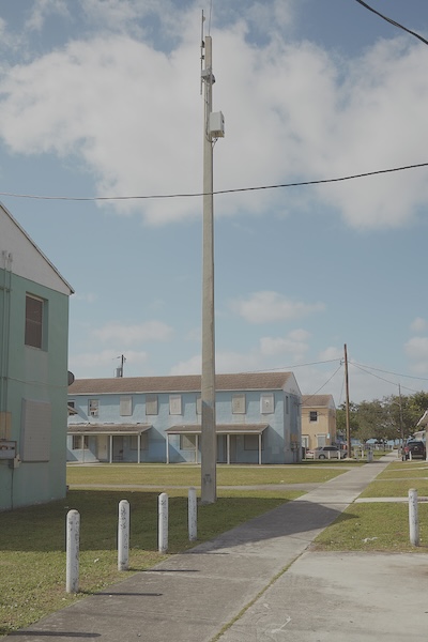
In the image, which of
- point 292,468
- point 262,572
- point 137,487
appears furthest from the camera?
point 292,468

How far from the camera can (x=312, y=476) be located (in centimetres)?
3209

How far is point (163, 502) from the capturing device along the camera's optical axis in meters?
10.6

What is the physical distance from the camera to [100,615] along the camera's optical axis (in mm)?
6934

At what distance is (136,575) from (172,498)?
11.8 metres

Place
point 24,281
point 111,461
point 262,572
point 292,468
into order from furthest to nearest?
1. point 111,461
2. point 292,468
3. point 24,281
4. point 262,572

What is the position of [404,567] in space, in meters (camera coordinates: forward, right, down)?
(9.55, 2.52, 3.26)

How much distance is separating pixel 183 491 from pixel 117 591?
1518cm

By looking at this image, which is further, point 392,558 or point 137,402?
point 137,402

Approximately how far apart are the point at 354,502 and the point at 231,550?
858cm

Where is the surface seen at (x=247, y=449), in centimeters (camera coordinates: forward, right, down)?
(5534, 258, 986)

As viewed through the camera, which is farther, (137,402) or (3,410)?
(137,402)

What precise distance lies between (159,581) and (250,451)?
4732cm

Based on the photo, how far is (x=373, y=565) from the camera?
972 cm

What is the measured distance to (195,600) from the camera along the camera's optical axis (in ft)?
24.8

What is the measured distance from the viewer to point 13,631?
20.9ft

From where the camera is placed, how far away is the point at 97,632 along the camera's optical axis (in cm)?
633

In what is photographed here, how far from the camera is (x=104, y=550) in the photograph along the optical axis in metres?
10.9

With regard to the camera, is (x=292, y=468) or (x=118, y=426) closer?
(x=292, y=468)

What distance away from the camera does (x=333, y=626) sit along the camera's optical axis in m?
6.53

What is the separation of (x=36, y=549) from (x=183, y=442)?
149ft

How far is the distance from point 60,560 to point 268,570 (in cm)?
298

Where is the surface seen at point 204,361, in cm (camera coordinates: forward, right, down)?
(1858, -23, 103)
